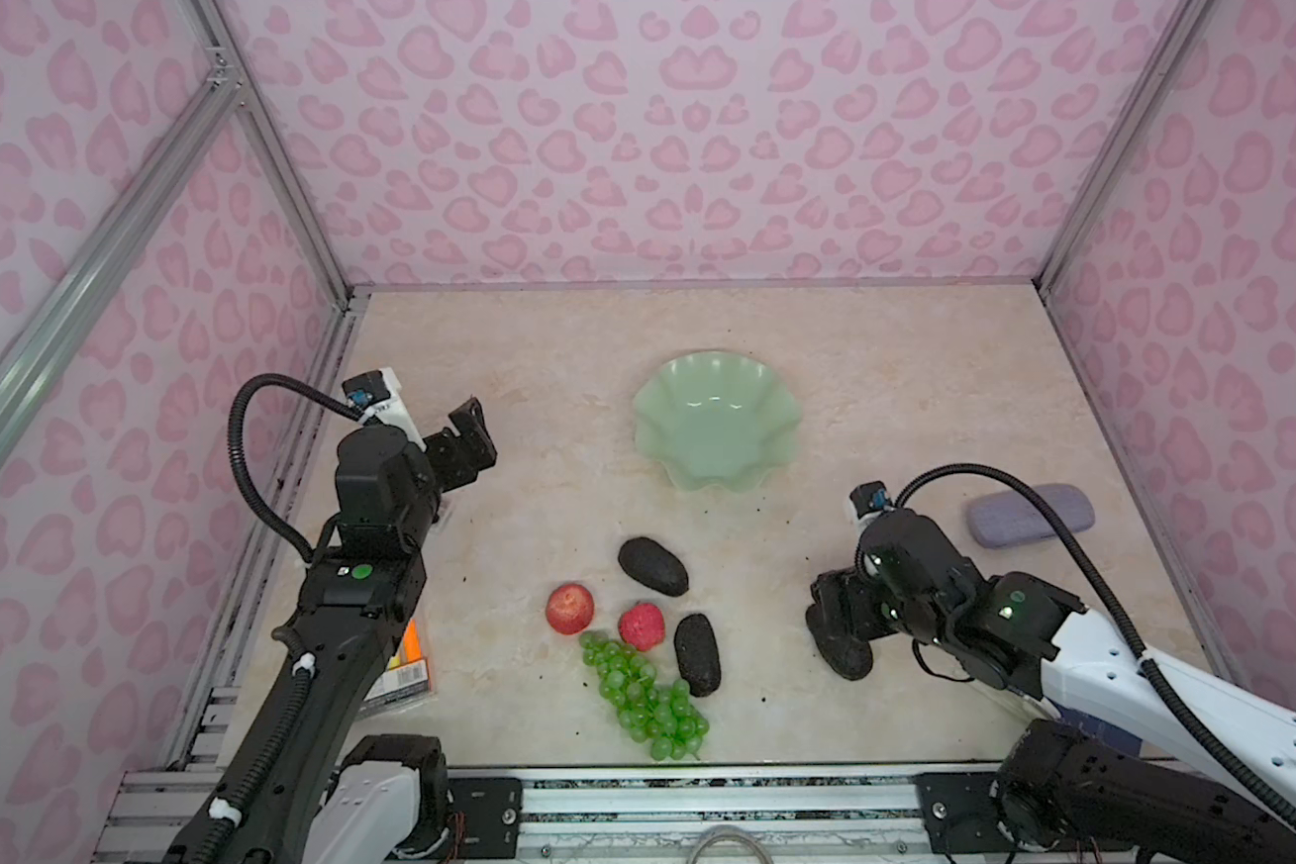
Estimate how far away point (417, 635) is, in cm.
86.5
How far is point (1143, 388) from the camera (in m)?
1.050
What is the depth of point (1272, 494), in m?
0.839
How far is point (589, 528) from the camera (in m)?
0.963
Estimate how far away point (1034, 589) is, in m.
0.587
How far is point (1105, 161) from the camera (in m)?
1.071
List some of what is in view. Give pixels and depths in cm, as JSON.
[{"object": "red fake apple", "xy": [569, 608], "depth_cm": 84.6}, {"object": "pink fake strawberry", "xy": [642, 626], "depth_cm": 83.0}, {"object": "green fake grape bunch", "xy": [664, 719], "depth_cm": 76.0}, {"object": "green wavy fruit bowl", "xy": [711, 418], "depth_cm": 105.5}]
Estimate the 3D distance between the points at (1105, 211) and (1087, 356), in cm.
22.8
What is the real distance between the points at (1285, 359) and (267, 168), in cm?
129.4
